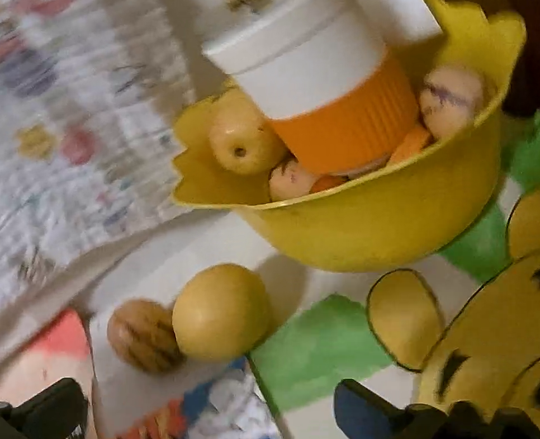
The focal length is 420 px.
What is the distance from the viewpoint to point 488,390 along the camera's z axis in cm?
16.4

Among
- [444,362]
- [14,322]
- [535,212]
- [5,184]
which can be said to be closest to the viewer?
[444,362]

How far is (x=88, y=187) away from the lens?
0.280 m

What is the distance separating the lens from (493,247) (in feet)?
0.696

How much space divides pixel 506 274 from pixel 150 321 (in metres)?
0.216

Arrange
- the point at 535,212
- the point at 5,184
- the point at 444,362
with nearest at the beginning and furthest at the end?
the point at 444,362, the point at 535,212, the point at 5,184

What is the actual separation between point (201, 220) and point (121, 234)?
7.5 cm

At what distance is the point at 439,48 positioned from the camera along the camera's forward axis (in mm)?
235

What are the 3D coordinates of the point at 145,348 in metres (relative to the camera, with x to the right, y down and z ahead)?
(-0.079, 0.081, 0.249)

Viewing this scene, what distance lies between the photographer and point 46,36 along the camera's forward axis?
222 millimetres

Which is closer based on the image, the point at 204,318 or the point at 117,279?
the point at 204,318

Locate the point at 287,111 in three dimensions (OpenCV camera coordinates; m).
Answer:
(0.009, -0.053, 0.201)

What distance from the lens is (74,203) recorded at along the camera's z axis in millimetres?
282

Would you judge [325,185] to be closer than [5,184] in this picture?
Yes

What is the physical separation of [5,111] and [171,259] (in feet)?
0.614

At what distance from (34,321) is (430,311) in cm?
32.5

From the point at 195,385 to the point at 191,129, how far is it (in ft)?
0.556

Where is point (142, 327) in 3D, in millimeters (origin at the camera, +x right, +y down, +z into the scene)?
(-81, 68, 251)

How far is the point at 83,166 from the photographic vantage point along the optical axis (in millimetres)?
273

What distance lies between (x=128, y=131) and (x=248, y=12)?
14.2 cm

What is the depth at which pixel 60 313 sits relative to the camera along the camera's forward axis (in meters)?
0.349

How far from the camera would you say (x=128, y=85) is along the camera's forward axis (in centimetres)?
25.9
